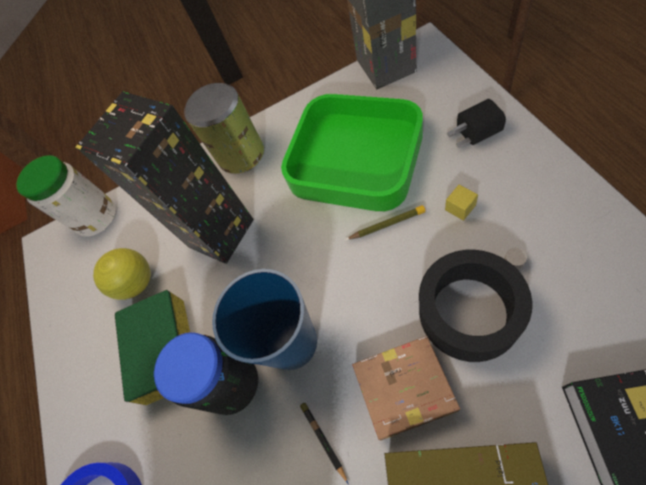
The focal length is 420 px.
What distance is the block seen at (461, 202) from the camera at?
About 19.3 in from the camera.
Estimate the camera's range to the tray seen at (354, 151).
23.1 in, roughly.
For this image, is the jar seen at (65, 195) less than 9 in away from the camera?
no
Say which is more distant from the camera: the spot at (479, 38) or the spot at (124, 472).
I think the spot at (479, 38).
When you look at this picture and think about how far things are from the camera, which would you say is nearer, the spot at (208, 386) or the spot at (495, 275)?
That's the spot at (208, 386).
